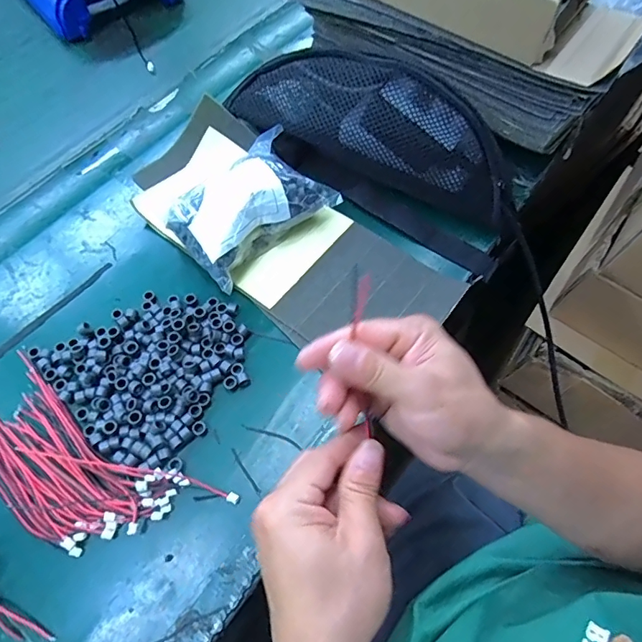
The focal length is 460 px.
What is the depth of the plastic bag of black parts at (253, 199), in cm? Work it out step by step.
Opposite edges: (219, 288), (336, 190)
True span ≈ 13.7 cm
Apparent span = √((336 - 219)² + (288 - 190)²) = 153 px
Depth = focal length · true span / apparent span = 460 · 13.7 / 153 = 41.2 cm
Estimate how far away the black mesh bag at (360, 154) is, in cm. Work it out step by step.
Opposite edges: (247, 77), (508, 231)
True span ≈ 27.0 cm
Apparent span = √((508 - 247)² + (231 - 77)²) = 303 px
Depth = focal length · true span / apparent span = 460 · 27.0 / 303 = 41.0 cm
